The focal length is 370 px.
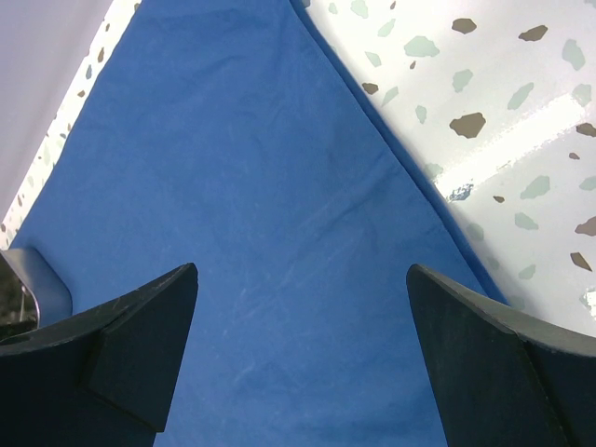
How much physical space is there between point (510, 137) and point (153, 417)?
0.221 m

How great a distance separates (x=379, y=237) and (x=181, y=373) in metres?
0.276

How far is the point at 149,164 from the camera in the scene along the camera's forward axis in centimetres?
38.0

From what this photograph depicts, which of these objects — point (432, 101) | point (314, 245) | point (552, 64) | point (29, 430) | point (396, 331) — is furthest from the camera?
point (314, 245)

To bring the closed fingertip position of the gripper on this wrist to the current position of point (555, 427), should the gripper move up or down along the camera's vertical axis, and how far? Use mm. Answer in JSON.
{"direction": "down", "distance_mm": 18}

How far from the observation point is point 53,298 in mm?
491

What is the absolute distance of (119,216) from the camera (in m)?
0.421

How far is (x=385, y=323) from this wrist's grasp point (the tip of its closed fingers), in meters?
0.128

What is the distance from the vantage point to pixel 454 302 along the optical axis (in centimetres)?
10.4

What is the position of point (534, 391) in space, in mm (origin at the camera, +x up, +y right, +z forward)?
(-31, 43, 68)

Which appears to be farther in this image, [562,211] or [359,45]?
[359,45]

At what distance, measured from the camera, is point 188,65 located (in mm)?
331

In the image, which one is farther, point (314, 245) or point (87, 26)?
point (87, 26)

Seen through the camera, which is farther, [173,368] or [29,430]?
[173,368]

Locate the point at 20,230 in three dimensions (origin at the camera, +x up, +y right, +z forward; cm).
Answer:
(-0.2, -45.6, 57.7)

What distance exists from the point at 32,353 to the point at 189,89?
1.039 ft

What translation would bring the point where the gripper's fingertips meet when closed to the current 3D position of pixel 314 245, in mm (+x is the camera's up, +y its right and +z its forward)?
(6, 8, 130)

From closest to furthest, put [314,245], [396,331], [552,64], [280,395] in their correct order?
[552,64], [396,331], [314,245], [280,395]

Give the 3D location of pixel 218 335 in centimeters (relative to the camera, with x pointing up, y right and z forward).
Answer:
(-10.3, -8.4, 35.3)

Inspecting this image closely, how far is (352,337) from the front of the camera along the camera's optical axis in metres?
0.269

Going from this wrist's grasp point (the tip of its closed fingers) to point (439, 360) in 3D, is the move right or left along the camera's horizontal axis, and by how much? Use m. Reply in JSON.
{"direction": "right", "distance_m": 0.044}

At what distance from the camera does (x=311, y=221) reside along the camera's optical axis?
278 millimetres

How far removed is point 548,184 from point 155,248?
355 mm

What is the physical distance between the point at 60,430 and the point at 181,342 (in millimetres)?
61

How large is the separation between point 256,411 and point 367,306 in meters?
0.159

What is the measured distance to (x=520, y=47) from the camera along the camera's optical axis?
0.201m

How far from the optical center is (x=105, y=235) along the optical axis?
44.3 centimetres
